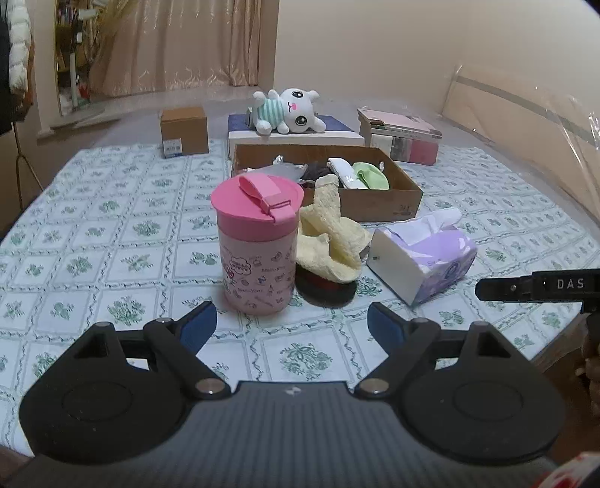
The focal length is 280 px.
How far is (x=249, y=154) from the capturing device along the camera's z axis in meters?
0.59

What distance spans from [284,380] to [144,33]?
2.37 metres

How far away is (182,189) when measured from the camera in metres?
0.53

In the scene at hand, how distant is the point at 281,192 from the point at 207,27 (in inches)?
84.55

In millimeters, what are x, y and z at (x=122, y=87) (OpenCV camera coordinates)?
(-1352, -1191, 1686)

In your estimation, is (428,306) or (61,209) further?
(61,209)

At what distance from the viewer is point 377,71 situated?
4.678 feet

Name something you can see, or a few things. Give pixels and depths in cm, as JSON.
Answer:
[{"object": "open cardboard box", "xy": [386, 203], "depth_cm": 46.1}, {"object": "pink lidded cup", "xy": [258, 244], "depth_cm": 25.6}, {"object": "small brown carton", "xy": [184, 130], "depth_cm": 63.5}, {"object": "purple tissue pack", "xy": [424, 255], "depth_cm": 30.8}, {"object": "crumpled yellow cloth", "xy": [330, 240], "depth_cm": 35.9}, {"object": "white plush bunny", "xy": [289, 111], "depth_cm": 64.3}]

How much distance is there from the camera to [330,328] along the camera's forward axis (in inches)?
11.93

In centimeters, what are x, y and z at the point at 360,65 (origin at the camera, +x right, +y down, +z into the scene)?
(39.7, -101.1, 138.5)

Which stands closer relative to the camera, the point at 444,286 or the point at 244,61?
the point at 444,286

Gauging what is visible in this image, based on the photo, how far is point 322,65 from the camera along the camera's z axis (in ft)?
4.43

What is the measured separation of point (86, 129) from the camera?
1183mm

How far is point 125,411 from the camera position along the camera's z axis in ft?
0.15

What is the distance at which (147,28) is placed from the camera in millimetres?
1463

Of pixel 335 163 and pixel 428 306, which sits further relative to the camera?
pixel 335 163

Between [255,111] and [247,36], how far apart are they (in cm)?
155.4

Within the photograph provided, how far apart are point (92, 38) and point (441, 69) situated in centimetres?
255.4
